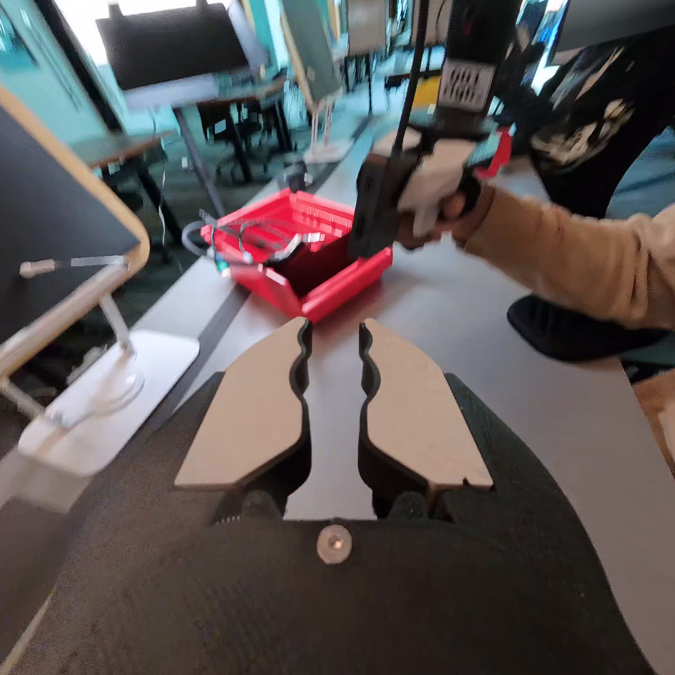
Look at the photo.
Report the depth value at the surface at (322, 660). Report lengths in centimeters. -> 3.8
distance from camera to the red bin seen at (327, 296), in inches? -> 17.9
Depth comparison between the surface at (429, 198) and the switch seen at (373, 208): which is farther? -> surface at (429, 198)
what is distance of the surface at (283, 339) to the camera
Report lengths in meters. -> 0.110
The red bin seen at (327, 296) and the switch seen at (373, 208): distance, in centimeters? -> 29.2
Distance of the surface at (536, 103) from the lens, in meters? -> 0.798
